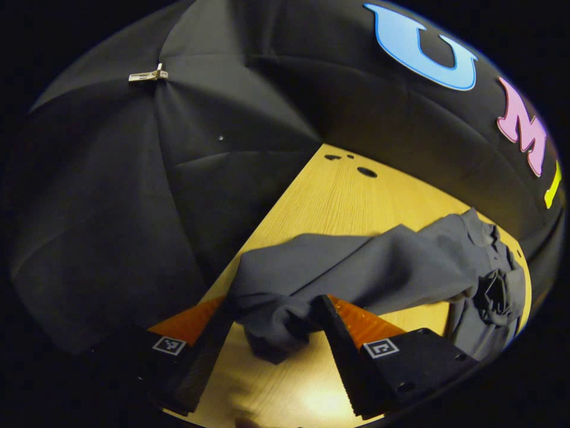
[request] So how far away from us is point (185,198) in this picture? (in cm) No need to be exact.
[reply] 44 centimeters
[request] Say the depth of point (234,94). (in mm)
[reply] 361 millimeters
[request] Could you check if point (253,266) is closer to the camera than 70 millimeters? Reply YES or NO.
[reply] NO
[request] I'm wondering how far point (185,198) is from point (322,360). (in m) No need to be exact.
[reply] 0.48 meters
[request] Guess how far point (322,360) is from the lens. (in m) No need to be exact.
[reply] 0.11 meters
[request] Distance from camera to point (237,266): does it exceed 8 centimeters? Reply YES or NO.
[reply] YES
